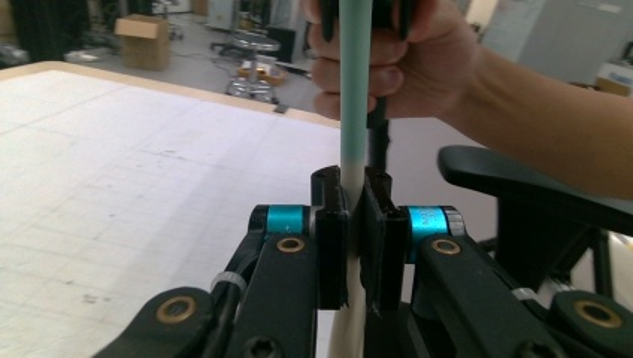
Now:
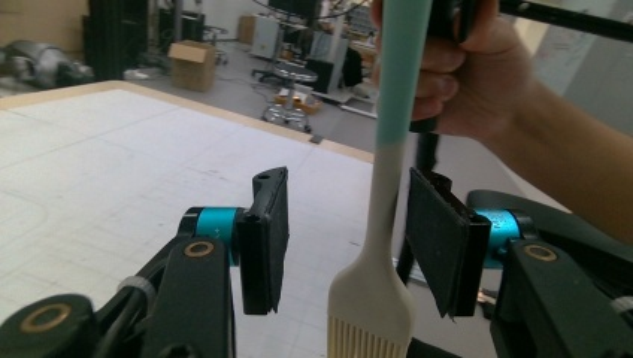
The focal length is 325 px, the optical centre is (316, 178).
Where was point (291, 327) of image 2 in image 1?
hidden
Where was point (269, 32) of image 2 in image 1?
[224, 1]
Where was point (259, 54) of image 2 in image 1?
[216, 26]
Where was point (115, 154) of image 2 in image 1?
[53, 142]
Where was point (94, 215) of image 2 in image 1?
[31, 213]
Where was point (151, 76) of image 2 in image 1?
[99, 57]
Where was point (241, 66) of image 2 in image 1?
[198, 40]
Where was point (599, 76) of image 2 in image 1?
[556, 27]
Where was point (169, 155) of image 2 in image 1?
[118, 139]
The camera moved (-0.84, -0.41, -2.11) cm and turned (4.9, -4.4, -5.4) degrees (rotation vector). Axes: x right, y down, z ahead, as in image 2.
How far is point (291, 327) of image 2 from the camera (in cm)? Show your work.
Match in image 1: hidden, so can't triangulate
Estimated depth: about 23.1 cm
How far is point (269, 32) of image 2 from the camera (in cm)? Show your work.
Match in image 1: (224, 1)
Lens distortion: small
Corrected for the turn = (224, 1) rotated by (-4.9, 4.4, 5.4) degrees = (268, 32)
Shift in x = 268 - 269 = -1 px, too small to triangulate
Estimated depth: about 391.4 cm
